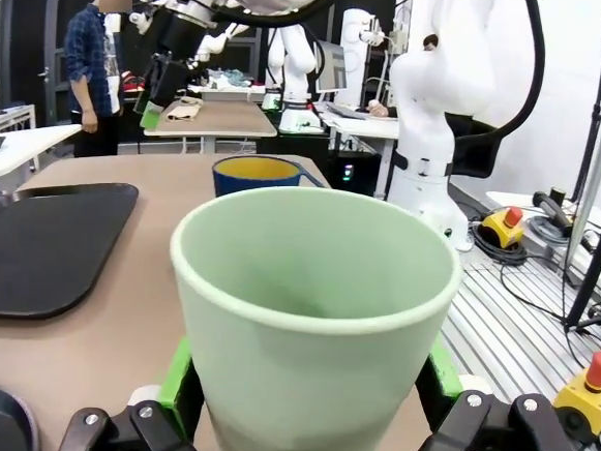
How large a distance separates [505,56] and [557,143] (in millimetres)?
948

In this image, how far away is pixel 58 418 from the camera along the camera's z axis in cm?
19.3

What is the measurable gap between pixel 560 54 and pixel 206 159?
2.574 metres

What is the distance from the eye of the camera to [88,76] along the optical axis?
1792 millimetres

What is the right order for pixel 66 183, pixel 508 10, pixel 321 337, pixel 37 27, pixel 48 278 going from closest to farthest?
1. pixel 321 337
2. pixel 48 278
3. pixel 66 183
4. pixel 508 10
5. pixel 37 27

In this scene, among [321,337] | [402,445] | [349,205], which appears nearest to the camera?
[321,337]

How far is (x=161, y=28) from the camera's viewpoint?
45.5 cm

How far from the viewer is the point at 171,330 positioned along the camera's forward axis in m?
0.295

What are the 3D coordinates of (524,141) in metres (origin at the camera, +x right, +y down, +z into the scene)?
(1.695, -0.656, 2.441)

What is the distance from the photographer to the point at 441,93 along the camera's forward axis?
580mm

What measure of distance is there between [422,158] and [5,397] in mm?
696

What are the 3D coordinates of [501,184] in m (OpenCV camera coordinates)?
(1.639, -0.348, 2.757)

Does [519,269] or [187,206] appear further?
[519,269]

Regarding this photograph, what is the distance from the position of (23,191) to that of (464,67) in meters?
0.781

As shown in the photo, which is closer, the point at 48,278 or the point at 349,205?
the point at 349,205

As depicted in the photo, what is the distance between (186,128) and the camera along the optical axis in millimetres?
1594

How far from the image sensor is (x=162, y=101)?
1.534ft

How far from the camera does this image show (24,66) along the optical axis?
380.4cm

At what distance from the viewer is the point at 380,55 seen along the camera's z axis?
14.008 ft

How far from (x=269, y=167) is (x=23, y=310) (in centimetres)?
28.0

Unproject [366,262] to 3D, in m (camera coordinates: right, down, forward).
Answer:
(0.024, 0.013, 0.132)

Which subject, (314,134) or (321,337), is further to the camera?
(314,134)

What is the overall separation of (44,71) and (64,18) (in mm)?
778
